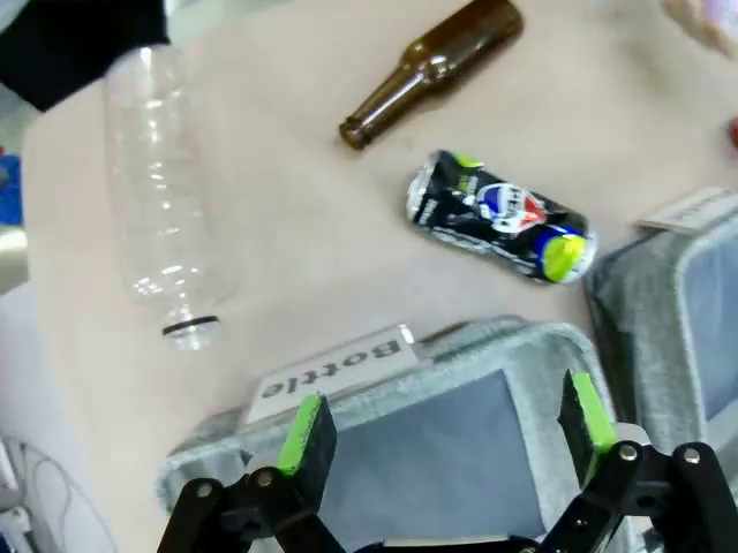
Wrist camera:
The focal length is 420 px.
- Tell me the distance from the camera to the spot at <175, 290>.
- Depth: 28.1 cm.
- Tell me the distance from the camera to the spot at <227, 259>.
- Depth: 31.4 cm.
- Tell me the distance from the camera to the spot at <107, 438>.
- Depth: 29.6 cm.
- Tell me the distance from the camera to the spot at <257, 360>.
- Depth: 30.6 cm.
